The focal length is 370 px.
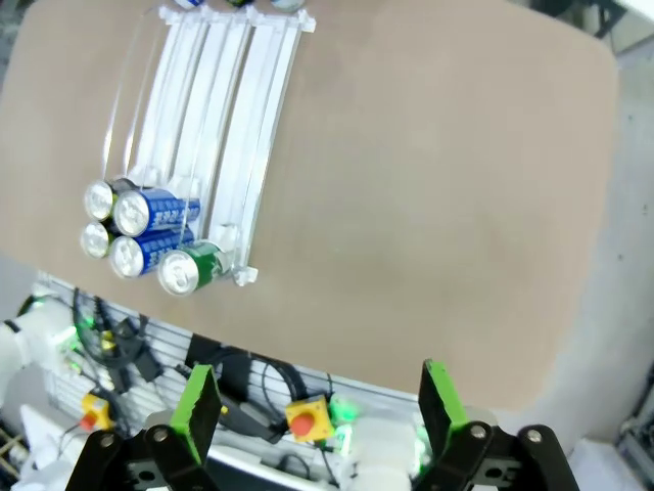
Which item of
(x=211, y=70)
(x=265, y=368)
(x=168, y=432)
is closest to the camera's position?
(x=168, y=432)

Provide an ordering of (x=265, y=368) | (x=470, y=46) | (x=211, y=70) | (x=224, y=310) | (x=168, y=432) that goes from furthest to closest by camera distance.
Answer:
1. (x=265, y=368)
2. (x=224, y=310)
3. (x=211, y=70)
4. (x=470, y=46)
5. (x=168, y=432)

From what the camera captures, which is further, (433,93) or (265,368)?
(265,368)

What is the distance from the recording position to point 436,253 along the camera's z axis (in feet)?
1.573

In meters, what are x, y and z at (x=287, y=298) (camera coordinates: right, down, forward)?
(-0.056, 0.060, 0.519)

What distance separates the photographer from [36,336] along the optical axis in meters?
0.635

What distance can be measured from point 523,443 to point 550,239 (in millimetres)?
446

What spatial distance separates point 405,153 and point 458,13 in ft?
0.731

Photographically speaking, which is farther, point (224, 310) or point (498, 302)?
point (224, 310)

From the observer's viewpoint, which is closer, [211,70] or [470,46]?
[470,46]

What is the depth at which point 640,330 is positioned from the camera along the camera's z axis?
132.9 cm

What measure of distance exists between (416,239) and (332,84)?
23.5 cm

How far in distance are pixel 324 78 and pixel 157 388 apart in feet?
2.431

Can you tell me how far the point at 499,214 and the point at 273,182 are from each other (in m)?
0.309

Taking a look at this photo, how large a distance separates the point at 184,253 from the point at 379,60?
0.345m

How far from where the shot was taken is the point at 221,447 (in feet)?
2.397

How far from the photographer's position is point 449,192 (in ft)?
1.520

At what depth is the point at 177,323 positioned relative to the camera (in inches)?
21.83

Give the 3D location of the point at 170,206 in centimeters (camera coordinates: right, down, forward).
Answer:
(-19.0, -6.0, 41.7)

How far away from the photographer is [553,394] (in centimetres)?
144.5

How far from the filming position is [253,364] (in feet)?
2.328

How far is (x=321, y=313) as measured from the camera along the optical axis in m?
0.516

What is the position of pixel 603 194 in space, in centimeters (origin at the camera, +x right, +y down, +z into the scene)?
(40.4, -8.9, 43.0)
